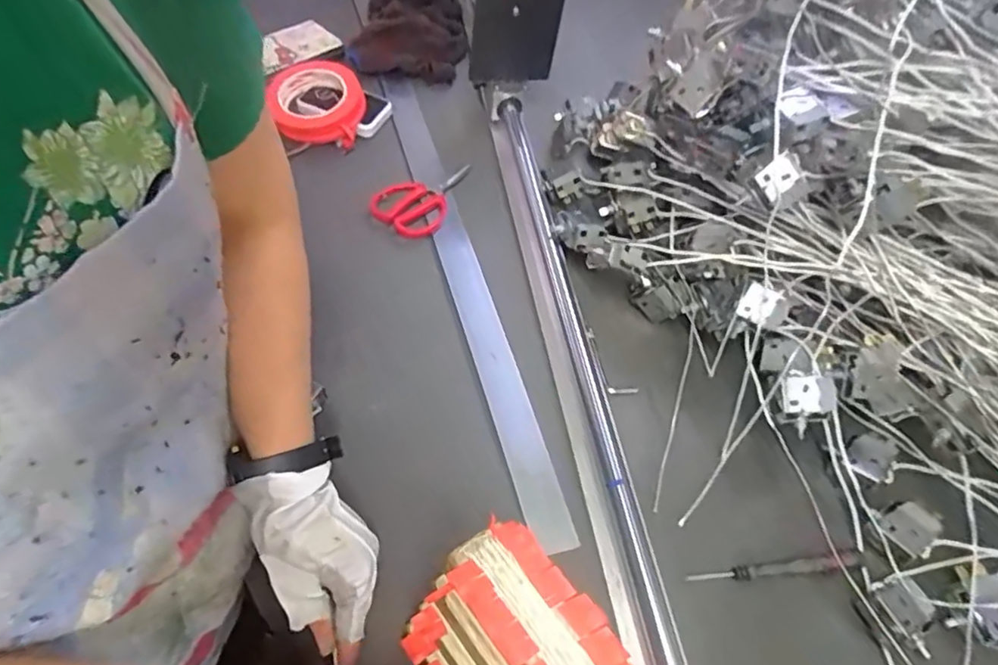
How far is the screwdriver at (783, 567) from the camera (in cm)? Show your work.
Opposite edges: (687, 581), (861, 556)
True size across the line of sight ≈ 14.0 cm
Size in the image = √((861 − 687)² + (581 − 556)²) = 176 px
Focal length ≈ 610 px
Distance from the camera = focal length × true size ÷ size in the image = 610 × 14.0 ÷ 176 = 48.5 cm
